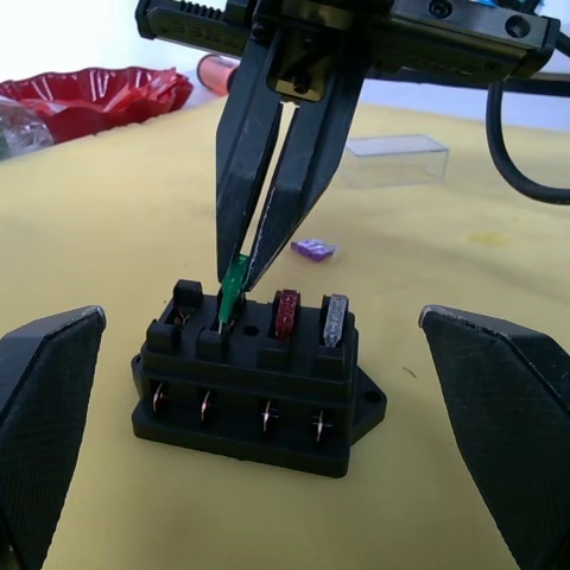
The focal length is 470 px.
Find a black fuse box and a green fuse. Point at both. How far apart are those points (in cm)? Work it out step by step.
Black fuse box: at (240, 392), depth ≈ 13.8 cm
Green fuse: at (233, 282), depth ≈ 13.9 cm
Difference across the image ≈ 3.3 cm
Depth difference = 13.9 − 13.8 = 0.1 cm
Distance = √(difference across the image² + depth difference²) = √(3.3² + 0.1²) = 3.3 cm
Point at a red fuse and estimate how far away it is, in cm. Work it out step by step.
Pixel: (287, 297)
Edges: (282, 340), (289, 290)
Size in pixels = √((289 − 282)² + (340 − 290)²) = 50 px
Physical size ≈ 1.6 cm
Depth = focal length × physical size / size in pixels = 470 × 1.6 / 50 = 15.0 cm
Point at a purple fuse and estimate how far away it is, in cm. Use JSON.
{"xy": [315, 249], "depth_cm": 24.1}
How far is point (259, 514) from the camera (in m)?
0.127
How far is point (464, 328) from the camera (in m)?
0.087
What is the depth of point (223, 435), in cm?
14.2
